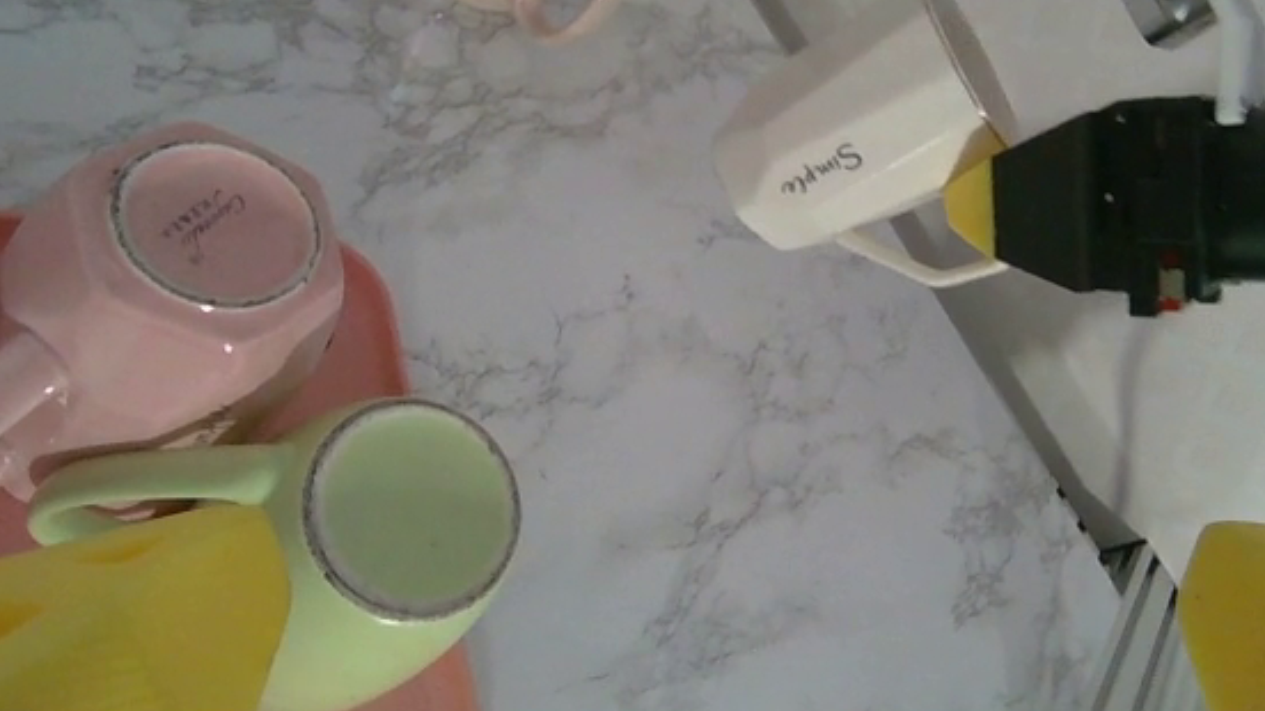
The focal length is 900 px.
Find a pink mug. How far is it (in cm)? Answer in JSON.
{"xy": [170, 280], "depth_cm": 20.2}
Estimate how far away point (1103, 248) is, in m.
0.291
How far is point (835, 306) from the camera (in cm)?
57.2
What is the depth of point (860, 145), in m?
0.335
